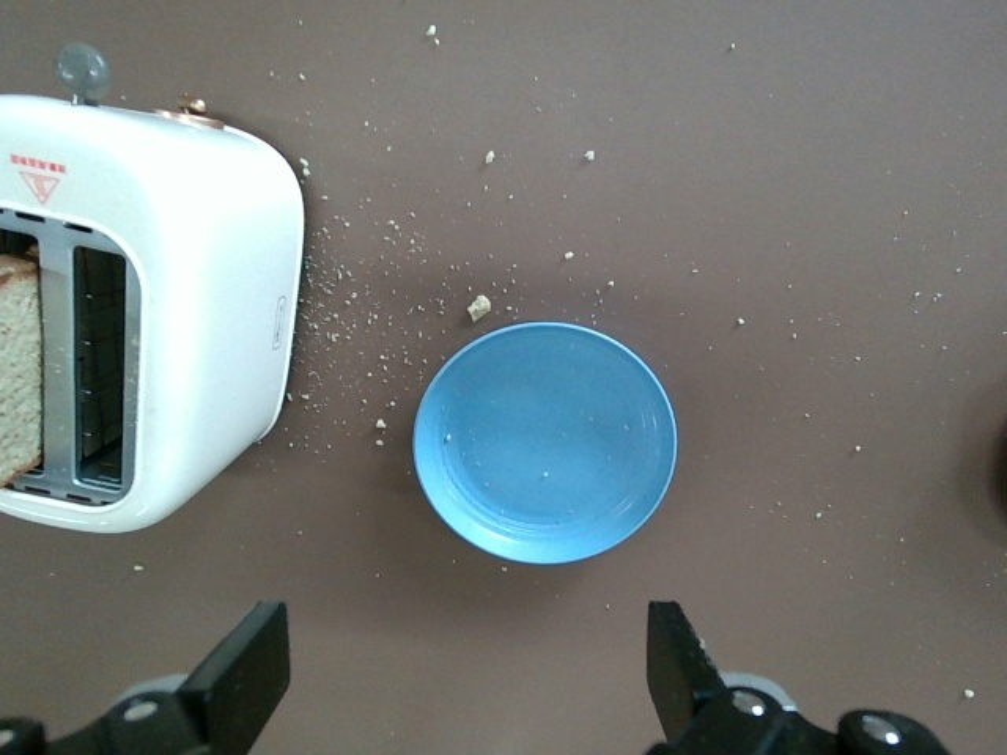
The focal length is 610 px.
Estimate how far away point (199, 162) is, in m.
0.303
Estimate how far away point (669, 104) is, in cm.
40.3
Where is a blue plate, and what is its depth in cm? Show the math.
Location: (545, 442)
Opposite edges: (413, 443), (677, 443)
Span in pixels = 677 − 413 = 264 px
Physical span ≈ 19.7 cm
Depth = focal length × physical span ÷ span in pixels = 610 × 19.7 ÷ 264 = 45.5 cm
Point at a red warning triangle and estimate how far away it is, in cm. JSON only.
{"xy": [36, 183], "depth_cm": 27.1}
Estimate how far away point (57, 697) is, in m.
0.573
